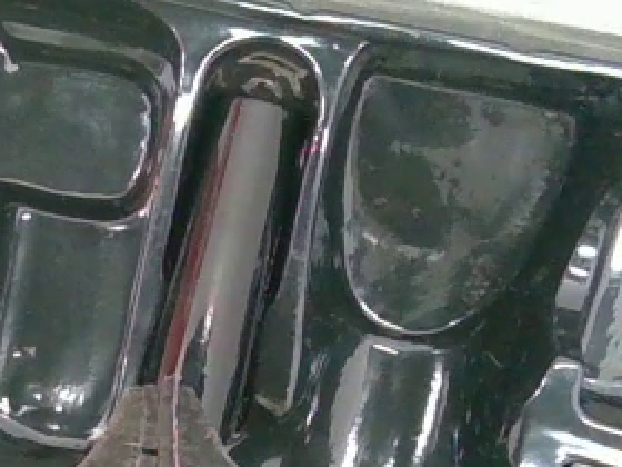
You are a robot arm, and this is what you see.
> What's the camera's distance to the point at column 318, row 45 in centimetres?
16.3 centimetres
> Tell me if the point at column 63, row 443 is beyond 40 centimetres from the camera.
Nope
> Pick the farther one: the point at column 336, row 381 or the point at column 314, row 27.
The point at column 336, row 381
> what is distance between the point at column 336, row 381 and the point at column 318, row 45
Measure in centimetres.
7.0 centimetres
> Camera-to-point at column 205, row 150 range in centimetres?
16.7 centimetres
> In this picture, how far from the camera is the point at column 21, row 283 in centimetres?
20.3 centimetres
> Next, the distance between the point at column 63, row 443 and the point at column 205, row 150. Measure in centimetres.
8.7 centimetres
